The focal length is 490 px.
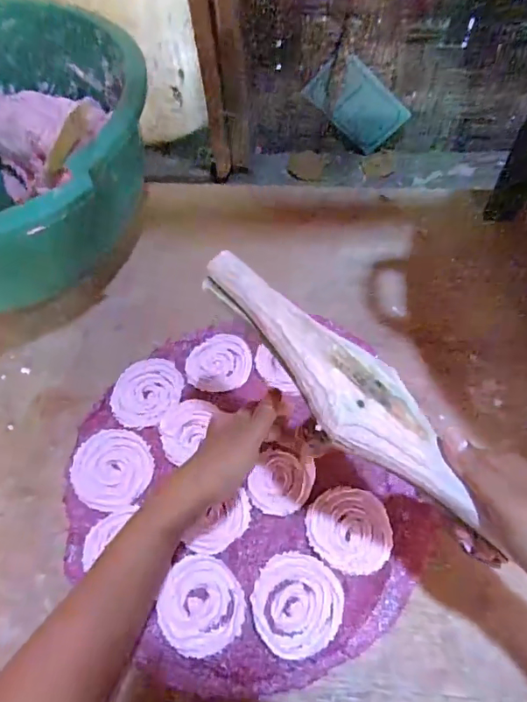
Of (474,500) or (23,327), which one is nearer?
(474,500)

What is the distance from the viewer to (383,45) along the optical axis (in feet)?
2.414

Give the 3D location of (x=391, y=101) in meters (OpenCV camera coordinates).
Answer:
(0.205, -0.400, 0.789)

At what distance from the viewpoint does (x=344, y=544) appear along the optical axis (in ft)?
1.485

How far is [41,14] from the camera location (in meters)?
0.660

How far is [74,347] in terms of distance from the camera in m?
0.603

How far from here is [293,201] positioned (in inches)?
29.17

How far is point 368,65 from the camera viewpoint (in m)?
0.757

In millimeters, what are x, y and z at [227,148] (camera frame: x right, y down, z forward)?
(-60, -332, 808)

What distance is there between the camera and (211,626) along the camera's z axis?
42.4 cm

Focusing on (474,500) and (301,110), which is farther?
(301,110)

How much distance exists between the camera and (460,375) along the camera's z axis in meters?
0.565

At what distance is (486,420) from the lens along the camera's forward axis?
1.780 ft

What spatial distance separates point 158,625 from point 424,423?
28.6 cm

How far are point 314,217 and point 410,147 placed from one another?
274mm

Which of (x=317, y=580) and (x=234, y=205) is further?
(x=234, y=205)

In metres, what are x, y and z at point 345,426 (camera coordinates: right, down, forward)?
(0.056, 0.052, 0.336)

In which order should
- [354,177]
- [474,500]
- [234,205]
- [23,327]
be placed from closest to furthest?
[474,500] → [23,327] → [234,205] → [354,177]

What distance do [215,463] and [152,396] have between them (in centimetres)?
18.3

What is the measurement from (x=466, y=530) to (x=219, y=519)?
223 millimetres

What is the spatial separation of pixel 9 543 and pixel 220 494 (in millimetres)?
240

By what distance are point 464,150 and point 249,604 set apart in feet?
2.539

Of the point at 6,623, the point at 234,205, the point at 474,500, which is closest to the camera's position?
the point at 474,500
